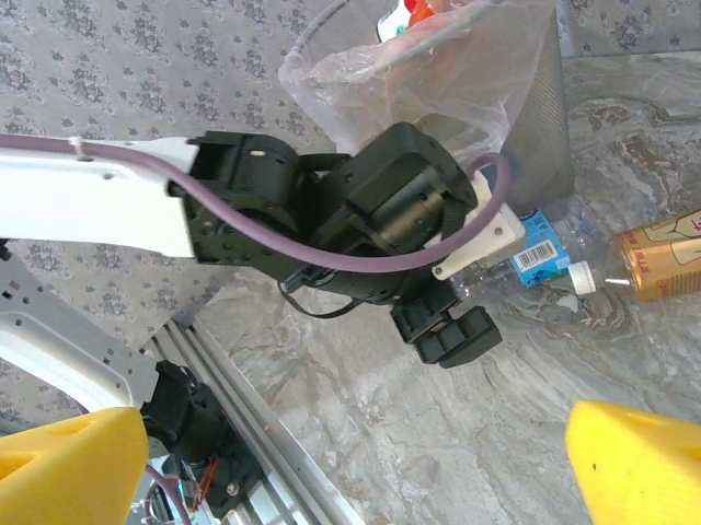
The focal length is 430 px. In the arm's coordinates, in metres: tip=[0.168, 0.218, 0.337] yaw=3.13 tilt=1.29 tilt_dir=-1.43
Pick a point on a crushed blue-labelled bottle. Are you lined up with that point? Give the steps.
Crushed blue-labelled bottle: pixel (563, 232)
Spot straight below the gripper: below the picture
Gap right in the picture ≈ 0.095 m
Gap up in the picture ≈ 0.270 m
Picture right, in the arm's axes = (cos(yaw), sin(yaw)) = (cos(3.13), sin(3.13)) = (-1.000, 0.012)
Picture up, in the arm's axes = (-sin(yaw), cos(yaw)) = (-0.012, -1.000)
Move = gap right × picture right + gap up × picture up = 0.095 × (-1.000, 0.012) + 0.270 × (-0.012, -1.000) = (-0.098, -0.269) m
New position = tip + move = (0.168, 0.218) + (-0.098, -0.269) = (0.070, -0.051) m
Distance to move = √((-0.098)² + (-0.269)²) = 0.286 m
Lined up (within 0.02 m)? 0.286 ≥ 0.02, so no
